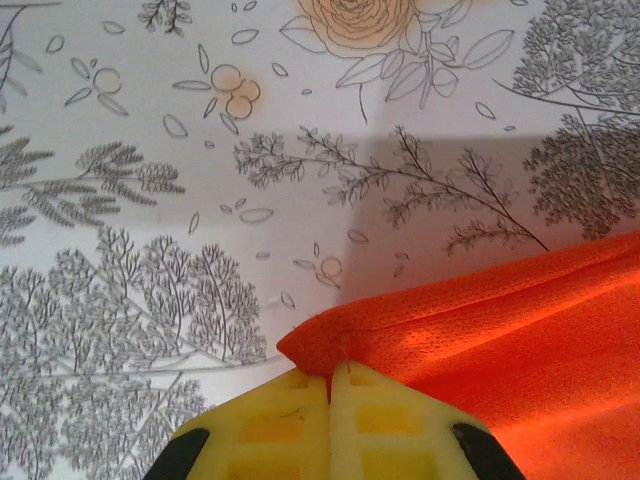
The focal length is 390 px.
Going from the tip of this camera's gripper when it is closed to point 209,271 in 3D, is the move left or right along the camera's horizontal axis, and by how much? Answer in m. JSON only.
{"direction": "left", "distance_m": 0.041}

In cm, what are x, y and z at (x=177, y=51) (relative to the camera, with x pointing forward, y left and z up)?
(12.2, 4.6, 6.0)

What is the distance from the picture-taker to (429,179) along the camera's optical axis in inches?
5.42

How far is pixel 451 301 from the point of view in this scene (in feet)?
0.381

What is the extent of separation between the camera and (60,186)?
12.5cm

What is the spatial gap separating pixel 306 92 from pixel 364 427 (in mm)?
102

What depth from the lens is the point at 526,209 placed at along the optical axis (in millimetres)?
144

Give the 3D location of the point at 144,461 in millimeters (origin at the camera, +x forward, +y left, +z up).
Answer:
(143, 66, -82)

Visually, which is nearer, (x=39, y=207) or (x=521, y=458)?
(x=39, y=207)

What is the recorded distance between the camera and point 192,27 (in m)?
0.122

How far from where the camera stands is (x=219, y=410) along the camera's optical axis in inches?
2.75

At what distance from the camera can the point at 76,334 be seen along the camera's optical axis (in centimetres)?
13.3

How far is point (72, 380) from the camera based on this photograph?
0.135 meters

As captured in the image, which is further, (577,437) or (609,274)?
(577,437)

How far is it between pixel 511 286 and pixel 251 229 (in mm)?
87

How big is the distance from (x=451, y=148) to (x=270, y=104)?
6.4 cm

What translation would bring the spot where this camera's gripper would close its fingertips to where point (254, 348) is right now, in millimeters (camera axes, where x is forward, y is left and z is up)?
(47, 27, -5)

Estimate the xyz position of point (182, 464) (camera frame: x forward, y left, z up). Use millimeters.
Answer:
(55, 20, -32)

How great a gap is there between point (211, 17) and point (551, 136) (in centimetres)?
12.4

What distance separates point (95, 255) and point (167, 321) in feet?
0.107

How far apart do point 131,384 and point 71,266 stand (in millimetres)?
46

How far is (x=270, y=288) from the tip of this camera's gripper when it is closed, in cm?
5.2

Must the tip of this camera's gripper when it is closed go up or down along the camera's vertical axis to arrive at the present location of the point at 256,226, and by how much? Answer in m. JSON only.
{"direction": "up", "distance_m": 0.039}

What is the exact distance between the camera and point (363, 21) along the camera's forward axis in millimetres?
127
